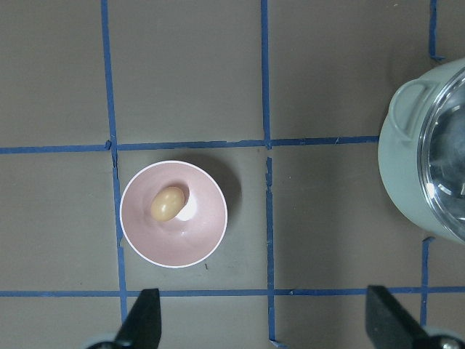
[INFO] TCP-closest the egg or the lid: the egg
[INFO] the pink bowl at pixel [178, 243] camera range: 50.8 cm
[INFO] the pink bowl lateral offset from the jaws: left 10.0 cm
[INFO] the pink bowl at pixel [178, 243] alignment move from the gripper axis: left 10.0 cm; down 8.3 cm
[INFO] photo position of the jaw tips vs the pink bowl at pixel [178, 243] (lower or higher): lower
